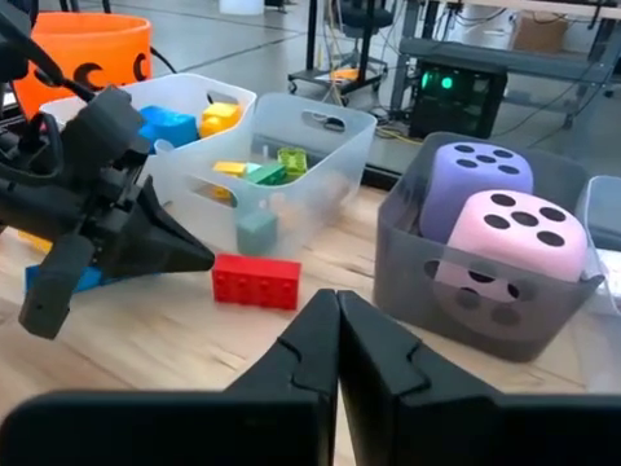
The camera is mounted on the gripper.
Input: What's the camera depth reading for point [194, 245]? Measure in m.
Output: Point [194, 245] is at a depth of 0.320 m.
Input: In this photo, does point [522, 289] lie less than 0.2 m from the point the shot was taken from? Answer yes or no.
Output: No
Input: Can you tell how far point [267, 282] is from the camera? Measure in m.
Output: The z-distance from the camera to point [267, 282] is 0.309 m.
